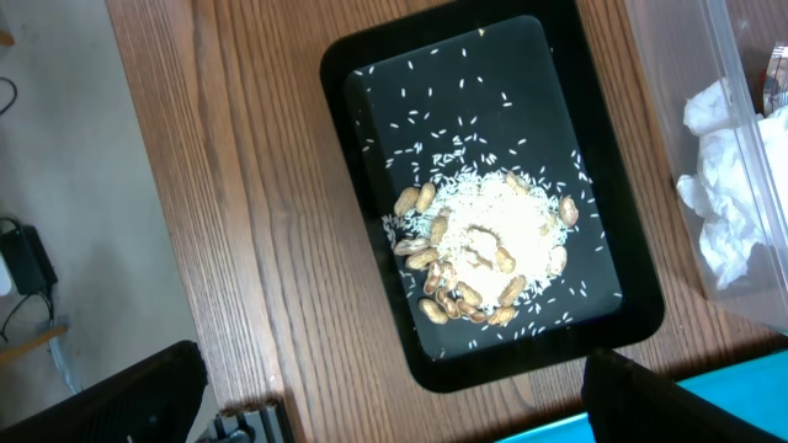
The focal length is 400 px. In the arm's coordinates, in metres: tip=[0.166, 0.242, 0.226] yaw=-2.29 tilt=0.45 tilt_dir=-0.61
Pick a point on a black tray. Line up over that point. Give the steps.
Black tray: at (530, 57)
Where the gripper would land: (408, 261)
Gap right in the image ≈ 0.094 m
Gap up in the image ≈ 0.164 m
Image right, in the arm's axes = (cos(yaw), sin(yaw)) = (cos(-2.29), sin(-2.29)) = (-0.659, -0.752)
Image up, in the arm's axes = (-sin(yaw), cos(yaw)) = (0.752, -0.659)
Move = gap right · image right + gap up · image up = 0.094 · (-0.659, -0.752) + 0.164 · (0.752, -0.659) = (0.061, -0.179) m
Goal = tip + move = (0.166, 0.242) + (0.061, -0.179) = (0.227, 0.063) m
Distance to move = √(0.061² + (-0.179)²) = 0.189 m
Lined up before moving (within 0.02 m)? 0.189 ≥ 0.02, so no
